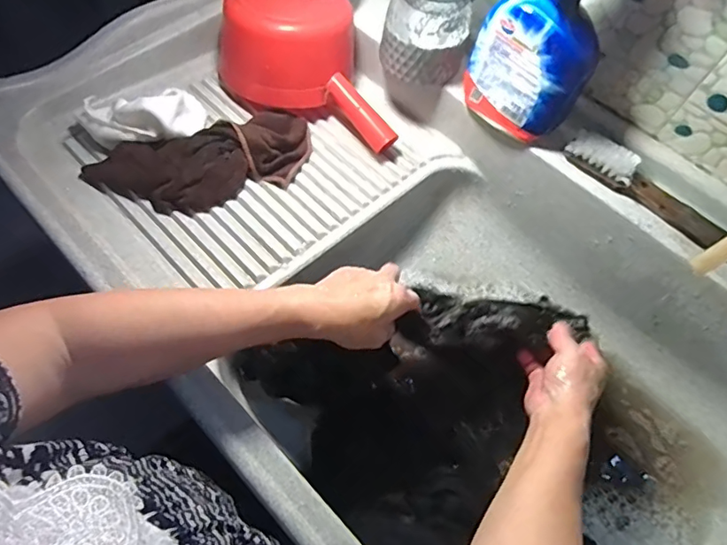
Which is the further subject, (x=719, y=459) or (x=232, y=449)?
(x=719, y=459)

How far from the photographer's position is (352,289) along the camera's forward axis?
0.46 meters

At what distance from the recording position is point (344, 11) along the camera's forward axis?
64.3 cm

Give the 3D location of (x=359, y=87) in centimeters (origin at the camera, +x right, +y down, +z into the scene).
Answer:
(-0.6, -26.6, 73.2)

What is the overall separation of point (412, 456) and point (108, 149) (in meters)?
0.49

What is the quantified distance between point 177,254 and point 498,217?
43.0 cm

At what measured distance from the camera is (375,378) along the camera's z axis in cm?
60.4

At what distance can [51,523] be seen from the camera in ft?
0.75

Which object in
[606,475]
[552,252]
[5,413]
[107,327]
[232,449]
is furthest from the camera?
[552,252]

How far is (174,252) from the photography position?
20.96 inches

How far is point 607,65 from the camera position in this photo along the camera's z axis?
589mm

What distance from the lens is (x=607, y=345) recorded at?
2.269 ft

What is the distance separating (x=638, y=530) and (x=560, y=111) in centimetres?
47.1

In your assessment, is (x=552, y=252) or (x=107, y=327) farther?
(x=552, y=252)

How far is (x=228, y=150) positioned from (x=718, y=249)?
50.6cm

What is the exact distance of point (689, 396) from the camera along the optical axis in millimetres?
658

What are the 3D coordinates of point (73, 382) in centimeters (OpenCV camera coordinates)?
(-20.2, 7.7, 34.3)

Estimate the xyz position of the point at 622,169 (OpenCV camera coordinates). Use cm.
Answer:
(28.5, -11.4, 58.3)

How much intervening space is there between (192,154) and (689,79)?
0.53m

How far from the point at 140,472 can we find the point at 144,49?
549 millimetres

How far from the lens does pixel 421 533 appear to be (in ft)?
1.49

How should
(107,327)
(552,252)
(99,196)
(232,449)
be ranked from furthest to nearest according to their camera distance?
1. (552,252)
2. (99,196)
3. (232,449)
4. (107,327)

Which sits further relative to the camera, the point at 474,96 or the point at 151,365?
the point at 474,96
